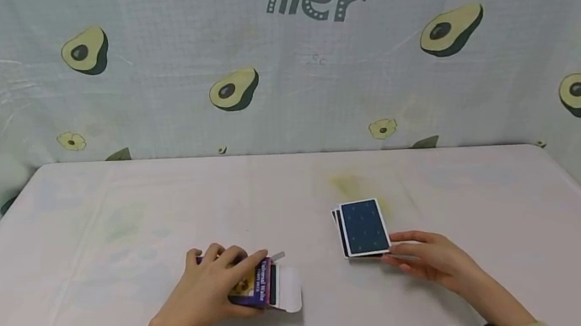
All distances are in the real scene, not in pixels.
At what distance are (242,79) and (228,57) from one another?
0.06 metres

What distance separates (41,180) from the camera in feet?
2.41

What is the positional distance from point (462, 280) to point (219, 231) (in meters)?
0.34

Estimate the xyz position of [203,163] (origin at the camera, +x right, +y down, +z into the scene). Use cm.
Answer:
(-17.4, 0.3, 80.2)

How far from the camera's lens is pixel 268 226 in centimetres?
67.7

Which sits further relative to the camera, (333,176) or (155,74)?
(333,176)

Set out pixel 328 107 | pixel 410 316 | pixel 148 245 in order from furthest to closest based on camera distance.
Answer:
pixel 328 107
pixel 148 245
pixel 410 316

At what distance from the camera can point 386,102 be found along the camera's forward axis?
754mm

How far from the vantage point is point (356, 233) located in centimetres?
62.9

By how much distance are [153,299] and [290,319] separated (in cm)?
18.8

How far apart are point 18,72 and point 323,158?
1.935 feet

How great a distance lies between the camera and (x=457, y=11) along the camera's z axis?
2.107 ft

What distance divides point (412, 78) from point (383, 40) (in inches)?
3.99

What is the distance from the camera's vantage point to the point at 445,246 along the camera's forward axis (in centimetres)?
55.2

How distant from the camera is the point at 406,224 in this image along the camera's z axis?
67.6 cm

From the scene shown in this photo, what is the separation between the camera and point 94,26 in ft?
1.95

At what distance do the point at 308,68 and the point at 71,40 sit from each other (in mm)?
404

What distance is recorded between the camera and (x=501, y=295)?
49.7 cm

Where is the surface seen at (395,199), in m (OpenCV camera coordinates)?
(0.172, 0.064, 0.720)

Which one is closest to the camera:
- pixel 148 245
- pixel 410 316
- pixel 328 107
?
pixel 410 316

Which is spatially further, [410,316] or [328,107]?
[328,107]

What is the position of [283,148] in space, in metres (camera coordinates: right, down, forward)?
(-0.014, -0.034, 0.809)
